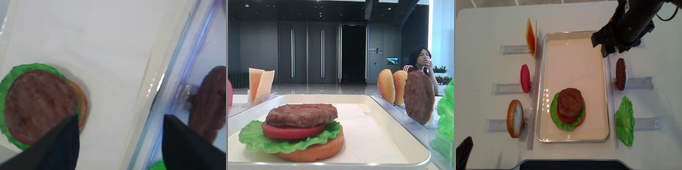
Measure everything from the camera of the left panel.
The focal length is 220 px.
The segment joining the stacked patty at column 40, row 102 and the spare patty at column 211, row 102 has a length of 0.198 m.
From the camera's viewpoint, the farther of point column 166, row 95 and the spare patty at column 211, row 102 is point column 166, row 95.
Point column 166, row 95 and point column 58, row 166 sit about 0.222 m from each other.
Seen from the camera, of point column 69, row 131 and the stacked patty at column 40, row 102 the further one is the stacked patty at column 40, row 102.
Between point column 58, row 166 and point column 41, row 37, the one that comes first in depth is point column 58, row 166.
Taking depth into account, point column 41, row 37 and point column 69, row 131 are 0.243 m apart.
